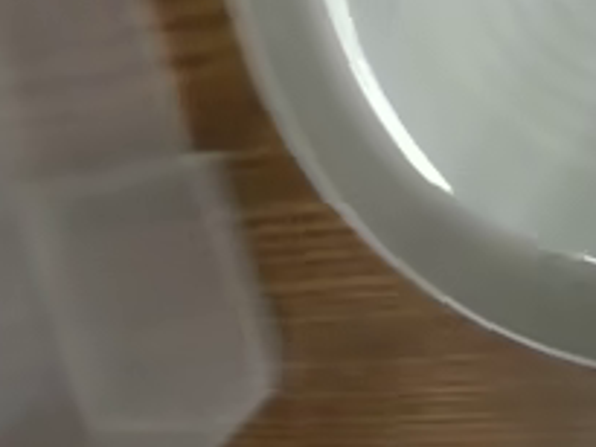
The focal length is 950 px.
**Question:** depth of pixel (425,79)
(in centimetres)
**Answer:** 21.5 centimetres, roughly.

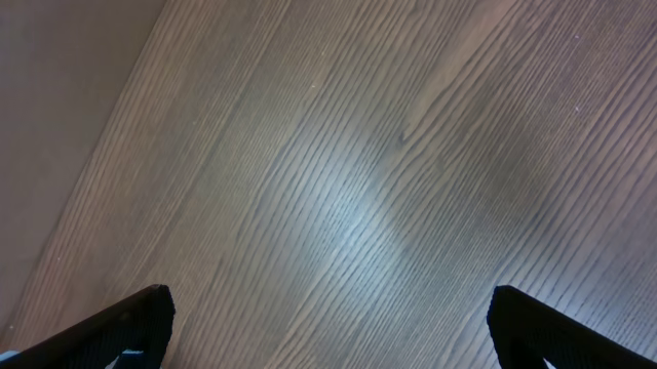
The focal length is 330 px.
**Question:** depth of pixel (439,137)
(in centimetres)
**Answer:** 37.5 centimetres, roughly.

